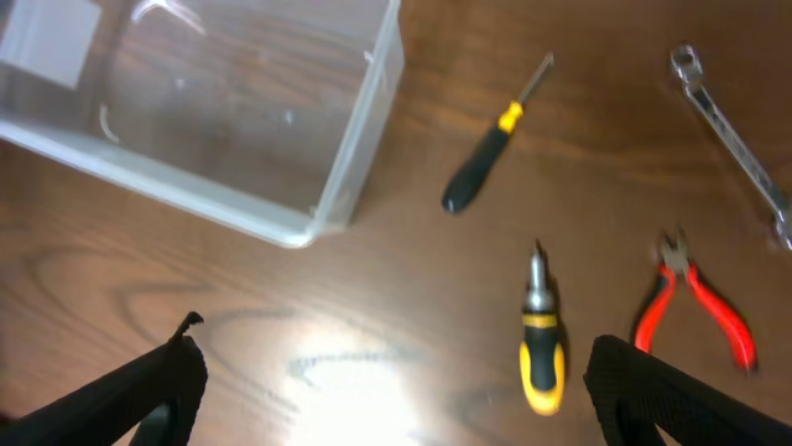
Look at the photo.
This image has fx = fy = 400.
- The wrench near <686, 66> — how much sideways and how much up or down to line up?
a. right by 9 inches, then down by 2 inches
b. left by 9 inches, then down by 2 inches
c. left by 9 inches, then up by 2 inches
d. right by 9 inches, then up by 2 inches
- d
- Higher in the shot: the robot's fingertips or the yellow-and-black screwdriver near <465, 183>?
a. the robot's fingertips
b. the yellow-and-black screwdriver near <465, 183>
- b
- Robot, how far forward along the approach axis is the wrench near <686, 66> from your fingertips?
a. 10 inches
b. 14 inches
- a
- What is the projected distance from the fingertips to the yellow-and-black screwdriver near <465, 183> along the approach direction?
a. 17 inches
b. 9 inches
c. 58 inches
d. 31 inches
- b
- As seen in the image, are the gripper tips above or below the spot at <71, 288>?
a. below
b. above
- a
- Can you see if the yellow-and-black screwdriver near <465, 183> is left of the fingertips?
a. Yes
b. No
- b
